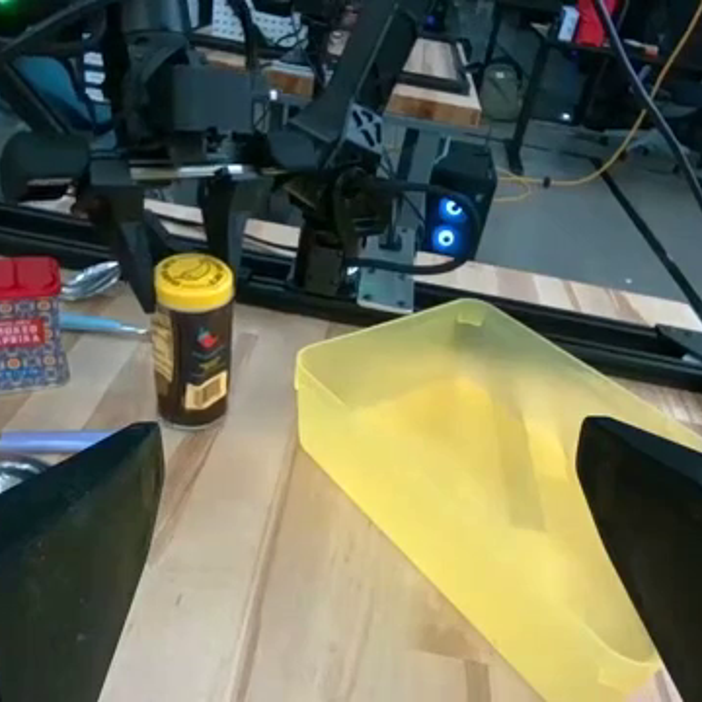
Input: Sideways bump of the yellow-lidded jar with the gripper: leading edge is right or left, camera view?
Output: Left.
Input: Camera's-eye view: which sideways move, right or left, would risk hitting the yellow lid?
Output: Left.
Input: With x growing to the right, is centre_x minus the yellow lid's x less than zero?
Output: No.
